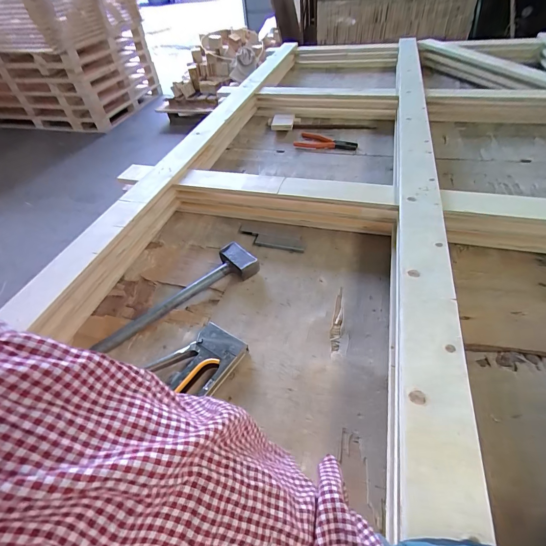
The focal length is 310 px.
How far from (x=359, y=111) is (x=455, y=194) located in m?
0.606

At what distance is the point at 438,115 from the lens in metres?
1.048

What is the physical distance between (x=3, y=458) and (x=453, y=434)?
360mm

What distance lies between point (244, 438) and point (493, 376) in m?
0.408

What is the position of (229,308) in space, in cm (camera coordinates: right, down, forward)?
(-7.8, 6.3, 55.3)

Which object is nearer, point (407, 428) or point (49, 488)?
point (49, 488)

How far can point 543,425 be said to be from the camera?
392mm

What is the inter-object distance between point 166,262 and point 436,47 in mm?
1623

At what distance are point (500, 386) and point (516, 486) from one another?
0.400 feet

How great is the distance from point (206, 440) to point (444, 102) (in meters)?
1.262

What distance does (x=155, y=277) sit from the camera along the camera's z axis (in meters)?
0.618

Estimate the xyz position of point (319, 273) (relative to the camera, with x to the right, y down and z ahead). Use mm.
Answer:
(90, 1, 598)

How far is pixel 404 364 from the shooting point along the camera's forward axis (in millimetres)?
376

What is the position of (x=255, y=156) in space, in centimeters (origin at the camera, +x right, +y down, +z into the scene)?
(-5.3, -34.5, 91.9)

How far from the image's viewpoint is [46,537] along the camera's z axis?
12.7 centimetres

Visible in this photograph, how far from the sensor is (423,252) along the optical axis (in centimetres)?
49.5

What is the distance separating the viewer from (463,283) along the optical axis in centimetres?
55.7

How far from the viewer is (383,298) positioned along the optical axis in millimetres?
542

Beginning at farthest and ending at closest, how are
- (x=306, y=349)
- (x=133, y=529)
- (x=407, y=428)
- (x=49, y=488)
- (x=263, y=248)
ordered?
(x=263, y=248) > (x=306, y=349) > (x=407, y=428) > (x=133, y=529) > (x=49, y=488)

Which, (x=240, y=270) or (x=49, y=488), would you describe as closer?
(x=49, y=488)

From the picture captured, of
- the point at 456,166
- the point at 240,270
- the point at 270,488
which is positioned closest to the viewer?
the point at 270,488

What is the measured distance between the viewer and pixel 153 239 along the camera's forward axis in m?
0.698

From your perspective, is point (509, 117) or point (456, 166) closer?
point (456, 166)
